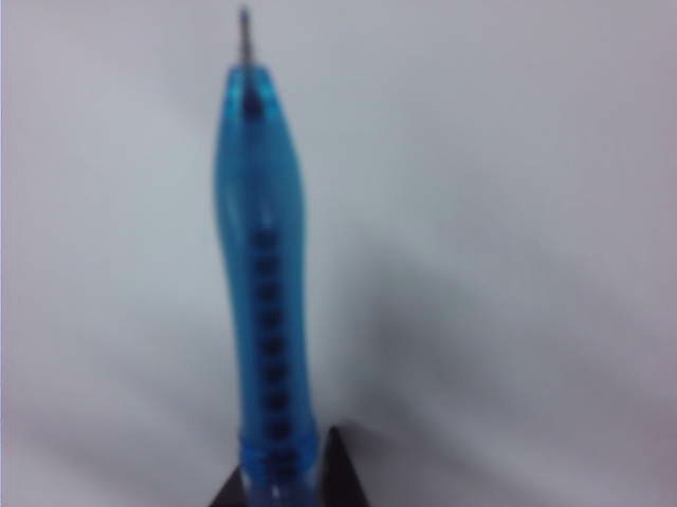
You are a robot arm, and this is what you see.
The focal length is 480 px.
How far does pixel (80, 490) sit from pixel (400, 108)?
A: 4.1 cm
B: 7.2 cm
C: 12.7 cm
C
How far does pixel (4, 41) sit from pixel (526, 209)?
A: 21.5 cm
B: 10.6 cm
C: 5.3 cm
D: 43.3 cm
B
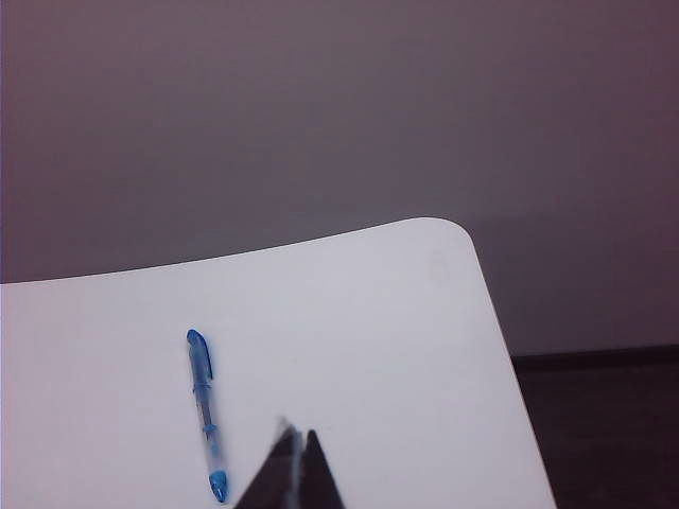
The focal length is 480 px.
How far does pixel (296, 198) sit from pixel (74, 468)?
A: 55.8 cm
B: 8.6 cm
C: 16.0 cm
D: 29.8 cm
A
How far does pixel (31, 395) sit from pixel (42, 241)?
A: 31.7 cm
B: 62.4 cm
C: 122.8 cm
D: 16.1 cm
B
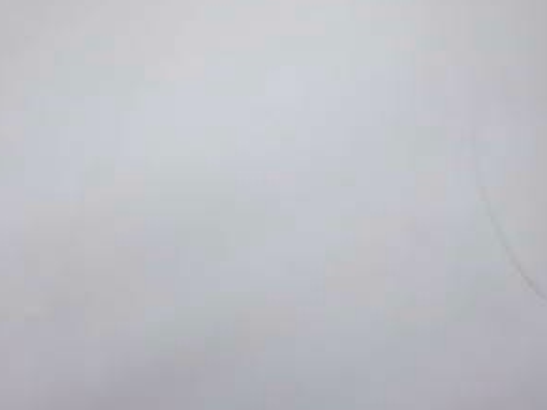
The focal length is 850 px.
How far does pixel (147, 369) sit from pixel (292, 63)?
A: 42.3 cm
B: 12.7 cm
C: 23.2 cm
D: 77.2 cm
B
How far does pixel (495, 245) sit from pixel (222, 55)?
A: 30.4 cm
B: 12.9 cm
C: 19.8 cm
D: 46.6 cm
B
